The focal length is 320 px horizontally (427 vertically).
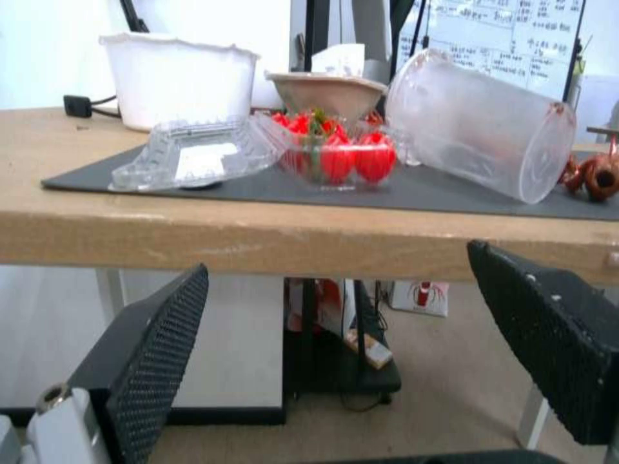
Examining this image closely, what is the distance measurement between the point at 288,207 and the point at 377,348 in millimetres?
1076

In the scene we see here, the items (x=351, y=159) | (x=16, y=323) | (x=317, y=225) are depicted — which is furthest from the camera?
(x=16, y=323)

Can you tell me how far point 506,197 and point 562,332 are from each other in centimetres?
18.3

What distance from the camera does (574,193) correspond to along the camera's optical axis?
10.16 inches

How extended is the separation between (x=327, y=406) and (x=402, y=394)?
288 millimetres

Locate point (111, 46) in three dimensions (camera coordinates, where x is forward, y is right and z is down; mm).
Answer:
(382, -249, -179)

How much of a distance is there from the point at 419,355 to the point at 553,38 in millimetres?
2445

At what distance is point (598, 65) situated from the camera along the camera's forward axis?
2.60m

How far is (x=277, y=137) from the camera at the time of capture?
207 millimetres

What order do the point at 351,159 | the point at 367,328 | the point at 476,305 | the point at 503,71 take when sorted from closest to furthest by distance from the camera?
the point at 351,159 < the point at 367,328 < the point at 476,305 < the point at 503,71

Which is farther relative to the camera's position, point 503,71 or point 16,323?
point 503,71

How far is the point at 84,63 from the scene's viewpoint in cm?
71.0

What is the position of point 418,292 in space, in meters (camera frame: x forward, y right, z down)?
(1.549, 0.523, 0.201)

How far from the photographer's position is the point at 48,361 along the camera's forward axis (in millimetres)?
894

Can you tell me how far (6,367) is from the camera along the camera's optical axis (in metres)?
0.89

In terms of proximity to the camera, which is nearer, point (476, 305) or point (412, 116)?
point (412, 116)

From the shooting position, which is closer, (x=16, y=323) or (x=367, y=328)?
(x=16, y=323)

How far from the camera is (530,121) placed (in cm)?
20.6

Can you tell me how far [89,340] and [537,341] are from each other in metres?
1.09

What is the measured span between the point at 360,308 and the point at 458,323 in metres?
0.75

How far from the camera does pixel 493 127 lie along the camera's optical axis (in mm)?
223

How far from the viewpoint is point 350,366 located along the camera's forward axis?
1128 millimetres

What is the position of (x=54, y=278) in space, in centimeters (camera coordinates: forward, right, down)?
(83.0, -69.6, 7.9)
